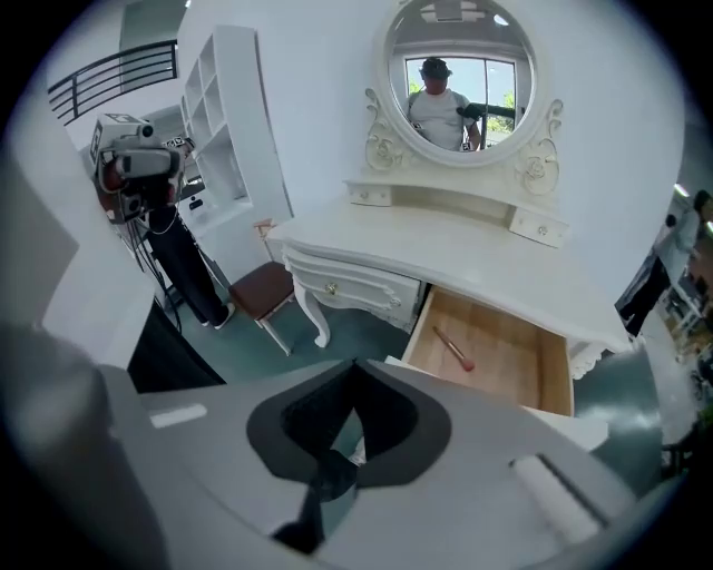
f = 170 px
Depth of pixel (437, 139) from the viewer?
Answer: around 42.3 centimeters
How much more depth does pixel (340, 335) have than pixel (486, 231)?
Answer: around 63.7 centimeters
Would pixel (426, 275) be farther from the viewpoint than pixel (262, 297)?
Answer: nope
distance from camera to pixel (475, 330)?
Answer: around 31.6 centimeters
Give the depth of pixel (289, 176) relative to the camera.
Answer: around 87.7 centimeters
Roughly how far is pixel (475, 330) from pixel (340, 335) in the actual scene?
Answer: around 81.8 centimeters
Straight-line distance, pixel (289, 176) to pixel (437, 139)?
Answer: around 83.0 centimeters
